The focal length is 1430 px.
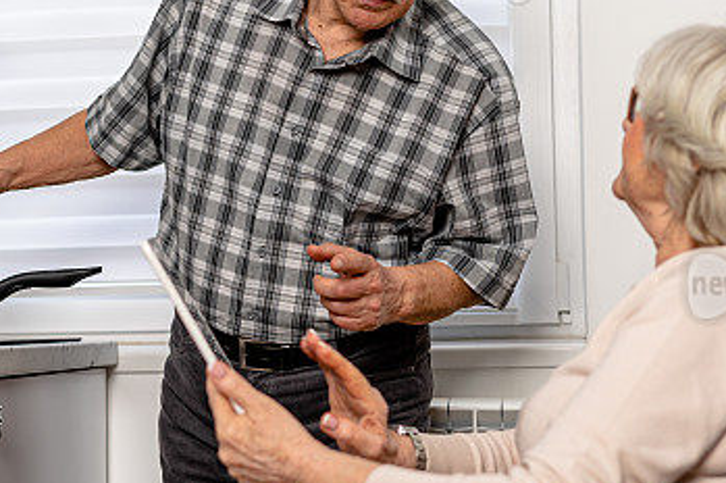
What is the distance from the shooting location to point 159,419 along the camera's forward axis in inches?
92.8

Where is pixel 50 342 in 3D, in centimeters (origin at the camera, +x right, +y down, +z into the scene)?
(-52, 17, 234)

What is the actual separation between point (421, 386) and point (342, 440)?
2.35ft

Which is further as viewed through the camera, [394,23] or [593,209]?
[593,209]

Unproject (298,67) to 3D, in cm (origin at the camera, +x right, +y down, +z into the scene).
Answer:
(-9, -25, 209)

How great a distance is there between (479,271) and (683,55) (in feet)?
2.46

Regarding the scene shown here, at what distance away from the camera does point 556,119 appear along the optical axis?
249 cm

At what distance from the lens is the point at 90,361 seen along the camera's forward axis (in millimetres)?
2474

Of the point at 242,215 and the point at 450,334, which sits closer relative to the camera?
the point at 242,215

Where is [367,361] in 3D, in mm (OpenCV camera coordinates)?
(6, 174, 2067)

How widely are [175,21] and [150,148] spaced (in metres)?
0.21

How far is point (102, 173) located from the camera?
224 centimetres

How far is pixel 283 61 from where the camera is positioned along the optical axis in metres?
2.09

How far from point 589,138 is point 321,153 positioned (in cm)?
61

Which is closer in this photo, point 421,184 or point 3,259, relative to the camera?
point 421,184

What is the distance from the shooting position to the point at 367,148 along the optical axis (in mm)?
2067

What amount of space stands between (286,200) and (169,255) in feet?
0.72

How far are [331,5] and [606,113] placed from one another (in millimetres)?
630

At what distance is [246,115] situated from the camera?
6.88ft

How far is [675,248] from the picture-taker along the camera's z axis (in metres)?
1.39

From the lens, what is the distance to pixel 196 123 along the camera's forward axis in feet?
6.96
